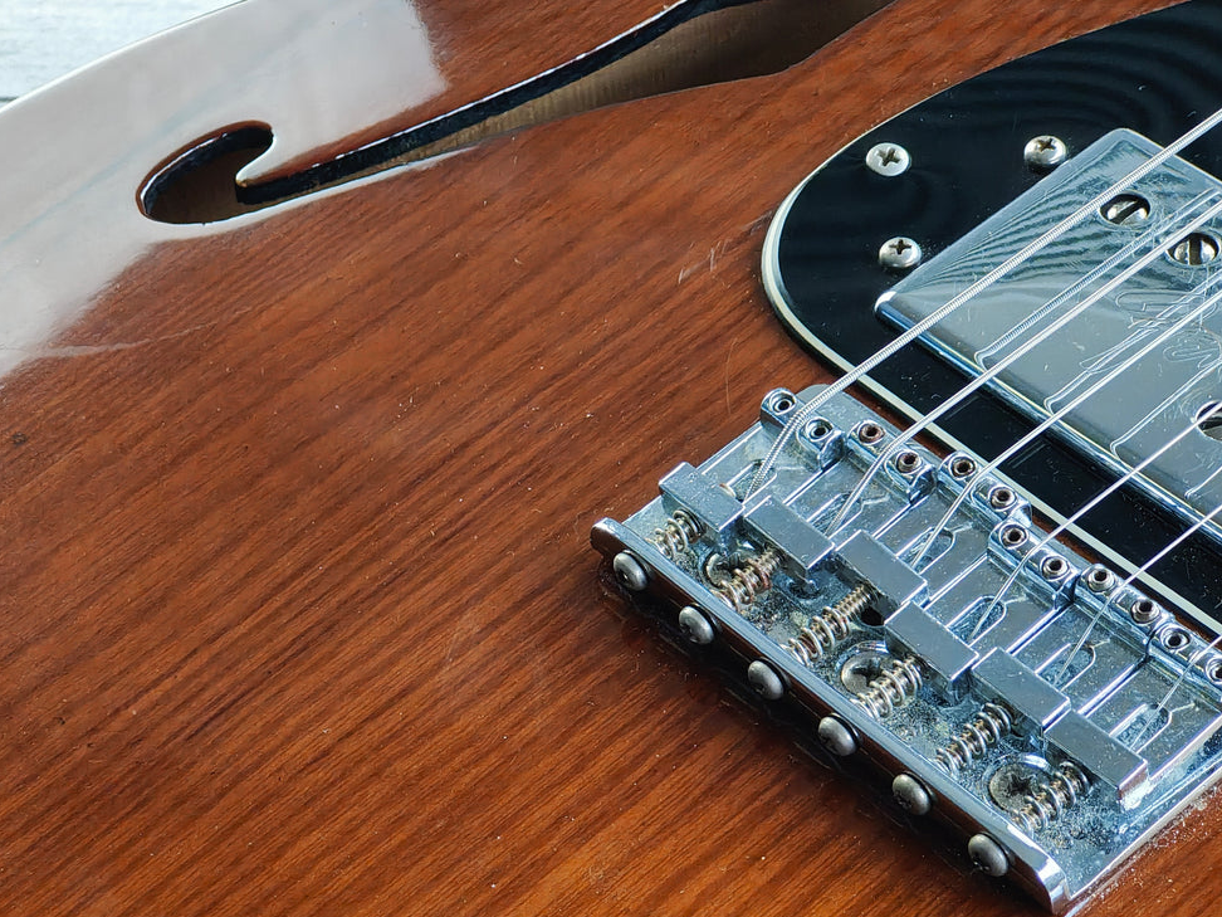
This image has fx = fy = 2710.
Depth of the f-hole @ x=204, y=176 from the viewer? [centimeters]
Answer:
around 41.9 cm
